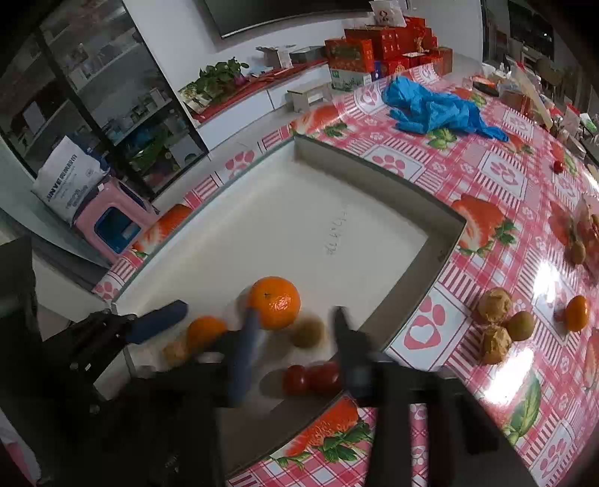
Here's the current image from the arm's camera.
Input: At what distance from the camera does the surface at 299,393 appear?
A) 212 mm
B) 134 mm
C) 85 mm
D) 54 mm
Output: B
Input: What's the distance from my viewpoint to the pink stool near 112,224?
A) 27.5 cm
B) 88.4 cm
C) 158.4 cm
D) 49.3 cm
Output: B
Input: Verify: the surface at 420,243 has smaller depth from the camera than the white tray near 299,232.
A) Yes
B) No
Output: A
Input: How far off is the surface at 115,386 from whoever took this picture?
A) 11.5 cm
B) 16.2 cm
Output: B
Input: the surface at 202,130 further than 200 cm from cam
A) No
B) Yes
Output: A
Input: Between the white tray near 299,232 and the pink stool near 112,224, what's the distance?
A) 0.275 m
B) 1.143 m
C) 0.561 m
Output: B
